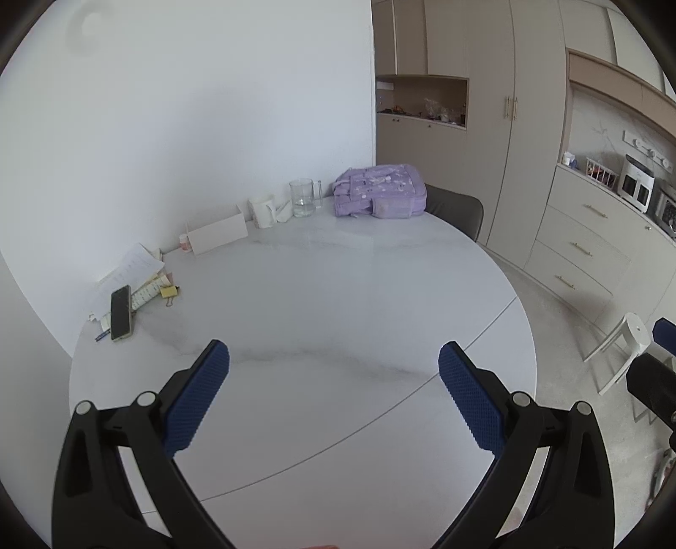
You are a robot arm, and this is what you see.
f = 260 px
Input: Quick one: depth of the mug at <262, 210>?
Output: 0.839 m
Input: Point to a yellow binder clip, then give the depth in meters.
Output: <168, 291>, 0.616 m
Input: What is the depth value of the white box?
Output: 0.783 m
Input: Where along the depth axis is the dark chair, counting from the camera?
Output: 0.846 m
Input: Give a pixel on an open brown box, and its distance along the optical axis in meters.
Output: not in this picture
